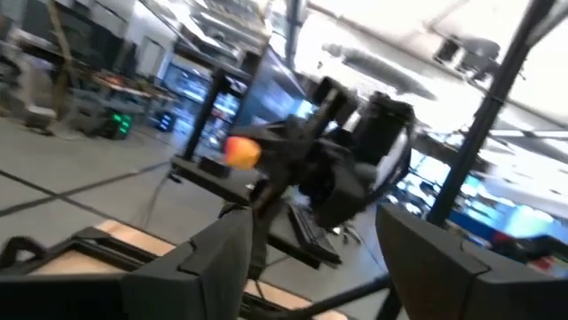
distance from camera to pixel (187, 92)? Reply in plain English.
=> Close to 18.2 feet.
22 feet — is pixel (14, 99) closer than that to the camera?
=> Yes
Quick one: depth of pixel (238, 23)? Reply in plain English.
=> The depth is 16.6 feet.
Is pixel (479, 121) at a shallower depth than pixel (83, 60)?
=> Yes
Estimate the distance between the camera and pixel (152, 48). Reply in plain English.
=> Roughly 16.9 feet from the viewpoint.
I need to know if pixel (291, 241) is closer than 7.2 feet to the camera.
=> Yes
How far from pixel (152, 48) is pixel (291, 241)? Reply in plain English.
=> My estimate is 17.5 feet.
I'd like to know the distance between pixel (187, 92) and pixel (238, 23). Reply in plain English.
=> I get 5.3 feet.
